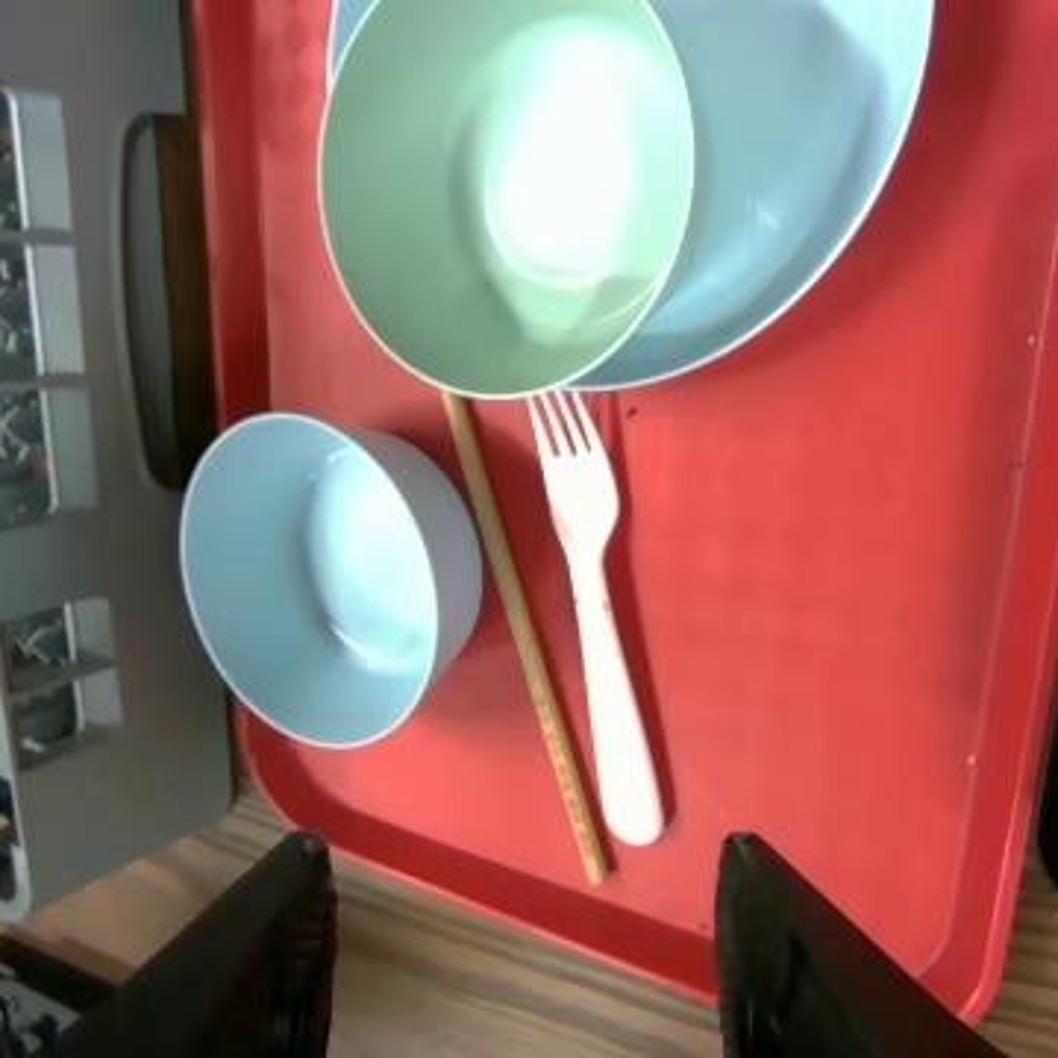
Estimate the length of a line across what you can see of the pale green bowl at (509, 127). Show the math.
True size ~ 10.9 cm
Opposite edges: (321, 198), (692, 198)
Size in pixels = 692 - 321 = 371 px
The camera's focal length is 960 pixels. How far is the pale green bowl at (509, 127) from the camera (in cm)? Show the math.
Distance from the camera = focal length * true size / size in pixels = 960 * 10.9 / 371 = 28.2 cm
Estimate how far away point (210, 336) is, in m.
0.387
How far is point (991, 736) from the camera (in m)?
0.266
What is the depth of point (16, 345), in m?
0.343
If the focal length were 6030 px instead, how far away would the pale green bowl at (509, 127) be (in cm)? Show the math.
Distance from the camera = focal length * true size / size in pixels = 6030 * 10.9 / 371 = 177.2 cm
